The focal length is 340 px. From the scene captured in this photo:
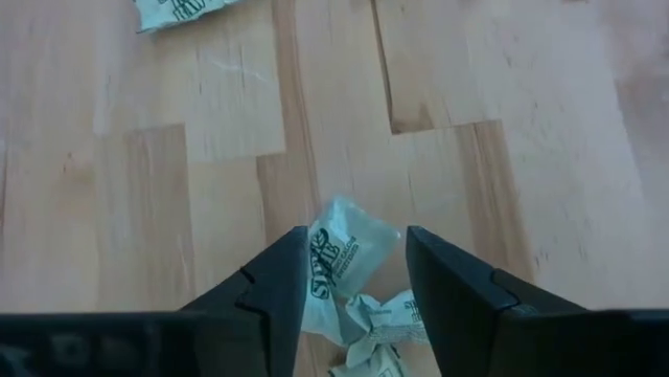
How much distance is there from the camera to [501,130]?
0.132 meters

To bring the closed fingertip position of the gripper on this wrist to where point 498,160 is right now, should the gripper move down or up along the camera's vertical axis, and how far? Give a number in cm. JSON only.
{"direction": "up", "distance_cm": 2.9}

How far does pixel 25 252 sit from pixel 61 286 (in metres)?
0.023

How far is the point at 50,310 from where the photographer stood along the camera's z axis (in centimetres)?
14.3

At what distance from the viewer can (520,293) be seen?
6.5 centimetres

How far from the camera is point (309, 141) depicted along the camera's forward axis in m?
0.140

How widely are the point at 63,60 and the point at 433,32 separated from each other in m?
0.169

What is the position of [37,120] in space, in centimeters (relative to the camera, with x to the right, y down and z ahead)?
(-13.6, -3.1, 15.5)

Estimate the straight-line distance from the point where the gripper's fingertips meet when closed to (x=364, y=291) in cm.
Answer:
2.9

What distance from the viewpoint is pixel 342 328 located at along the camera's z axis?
0.117 metres

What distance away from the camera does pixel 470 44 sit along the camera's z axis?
138 mm

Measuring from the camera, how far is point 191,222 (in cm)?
14.1

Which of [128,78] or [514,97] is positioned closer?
[514,97]

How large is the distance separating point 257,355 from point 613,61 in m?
0.162

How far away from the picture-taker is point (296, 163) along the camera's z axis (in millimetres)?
139

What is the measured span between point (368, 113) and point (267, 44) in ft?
0.179

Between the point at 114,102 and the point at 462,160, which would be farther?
the point at 114,102

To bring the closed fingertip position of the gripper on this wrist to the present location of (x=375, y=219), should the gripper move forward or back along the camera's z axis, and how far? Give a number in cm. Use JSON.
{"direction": "forward", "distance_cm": 2.0}

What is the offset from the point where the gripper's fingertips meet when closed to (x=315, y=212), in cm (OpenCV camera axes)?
(-1.7, -0.9, 2.7)

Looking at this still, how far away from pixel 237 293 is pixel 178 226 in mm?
91

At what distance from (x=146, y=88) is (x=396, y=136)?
0.368 feet

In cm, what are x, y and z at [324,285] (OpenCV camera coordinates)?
(-0.3, 3.5, 12.1)

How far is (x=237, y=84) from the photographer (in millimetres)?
147

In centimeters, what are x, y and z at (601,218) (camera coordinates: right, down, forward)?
(9.9, 1.1, 12.3)

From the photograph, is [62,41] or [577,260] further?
[62,41]
